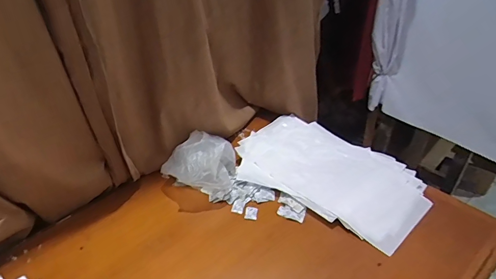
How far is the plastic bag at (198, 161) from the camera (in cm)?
97.5
